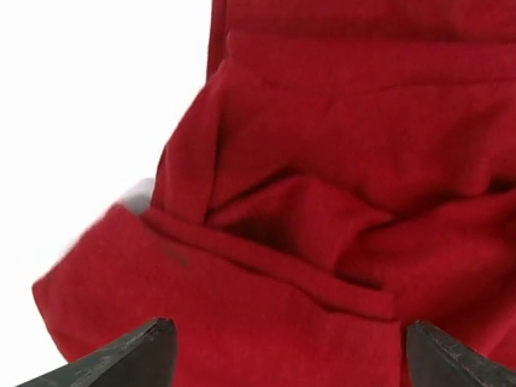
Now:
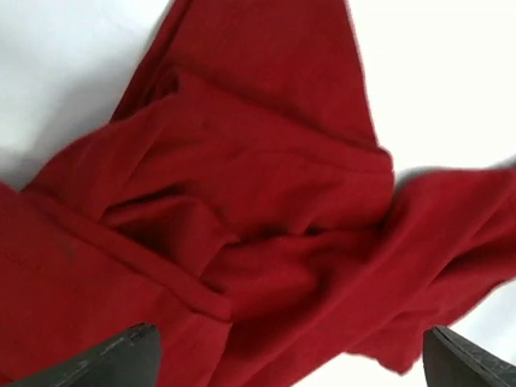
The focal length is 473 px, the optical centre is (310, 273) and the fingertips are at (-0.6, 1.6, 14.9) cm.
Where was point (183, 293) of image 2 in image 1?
[314, 290]
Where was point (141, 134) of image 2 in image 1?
[200, 120]
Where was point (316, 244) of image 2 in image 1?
[512, 202]
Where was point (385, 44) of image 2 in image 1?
out of view
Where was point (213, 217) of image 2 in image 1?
[344, 196]
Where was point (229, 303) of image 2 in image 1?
[388, 298]
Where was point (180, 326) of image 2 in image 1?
[323, 330]
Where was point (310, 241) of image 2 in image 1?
[500, 200]
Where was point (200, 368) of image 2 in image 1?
[373, 379]
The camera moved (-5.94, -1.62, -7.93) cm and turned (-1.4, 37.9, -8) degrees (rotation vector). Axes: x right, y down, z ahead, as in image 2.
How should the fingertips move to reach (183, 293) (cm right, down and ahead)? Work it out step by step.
Match in image 1: (314, 290)
Lens distortion: small
With the camera's turn undone = (314, 290) rotated by (1.4, -37.9, 8) degrees = (-53, 255)
Disparity in x = -53 - 183 = -236 px
Pixels from centre = -53 - 310 = -363 px
Depth = (focal length * move right - pixels from centre * move ahead) / disparity = (473 * (-5.94) - (-363) * (-7.93)) / (-236) = (-2809.62 - 2878.59) / (-236) = -5688.21 / (-236) = 24.1 cm
Right of the camera = (x - centre x) * depth / focal length = (183 - 310) * 24.1 / 473 = -6.5 cm
Down from the camera = (y - centre y) * depth / focal length = (293 - 273) * 24.1 / 473 = 1.0 cm
Offset = (right, down, depth) - fingertips = (-6.5, 1.0, 24.1) - (-0.6, 1.6, 14.9) = (-5.9, -0.6, 9.2) cm
Is that point where the fingertips would close? no
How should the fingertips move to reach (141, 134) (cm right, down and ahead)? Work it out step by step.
Match in image 1: (200, 120)
Lens distortion: small
With the camera's turn undone = (200, 120) rotated by (1.4, -37.9, 8) degrees = (-231, -28)
Disparity in x = -231 - 141 = -372 px
Pixels from centre = -231 - 310 = -541 px
Depth = (focal length * move right - pixels from centre * move ahead) / disparity = (473 * (-5.94) - (-541) * (-7.93)) / (-372) = (-2809.62 - 4290.13) / (-372) = -7099.75 / (-372) = 19.1 cm
Right of the camera = (x - centre x) * depth / focal length = (141 - 310) * 19.1 / 473 = -6.8 cm
Down from the camera = (y - centre y) * depth / focal length = (134 - 273) * 19.1 / 473 = -5.6 cm
Offset = (right, down, depth) - fingertips = (-6.8, -5.6, 19.1) - (-0.6, 1.6, 14.9) = (-6.2, -7.2, 4.2) cm
Is that point where the fingertips would close? no
